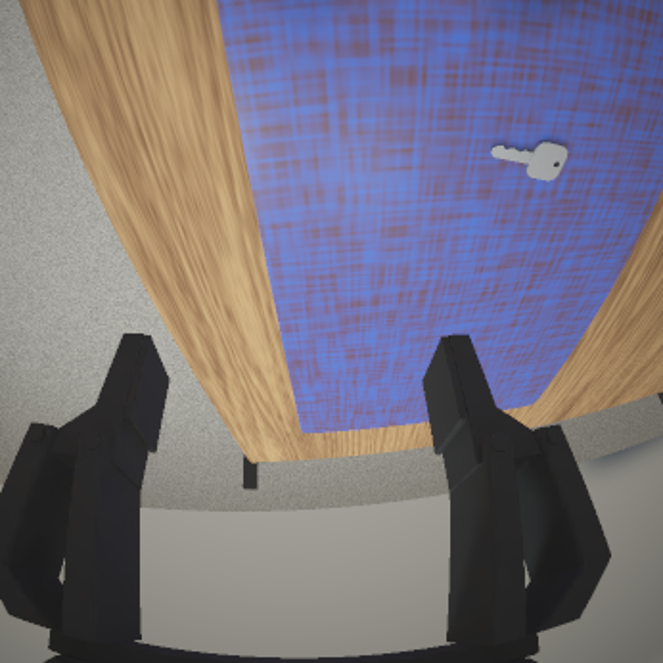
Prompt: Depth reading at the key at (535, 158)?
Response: About 7.9 in.

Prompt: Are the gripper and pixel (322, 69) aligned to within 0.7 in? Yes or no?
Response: No.

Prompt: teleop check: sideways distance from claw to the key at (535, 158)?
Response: Right by 5.1 in.

